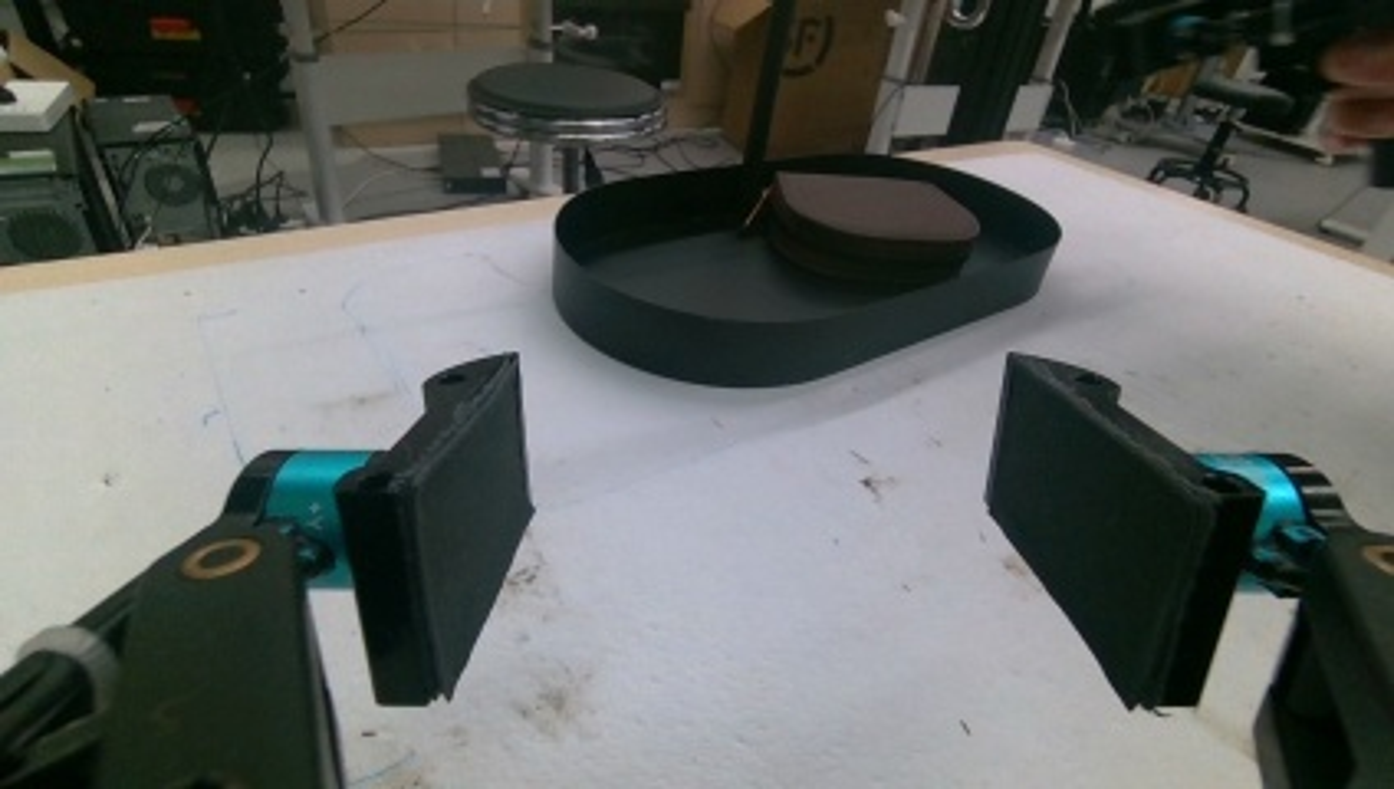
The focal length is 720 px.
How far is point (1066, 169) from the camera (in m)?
0.654
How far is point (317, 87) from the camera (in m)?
1.566
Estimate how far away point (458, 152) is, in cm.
226.4
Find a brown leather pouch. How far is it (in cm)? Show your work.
Position in the image: (863, 228)
Edges: (767, 220), (974, 237)
Span in pixels = √((974 - 767)² + (237 - 220)²) = 208 px
True span ≈ 10.9 cm
Distance = focal length · true span / span in pixels = 720 · 10.9 / 208 = 37.7 cm
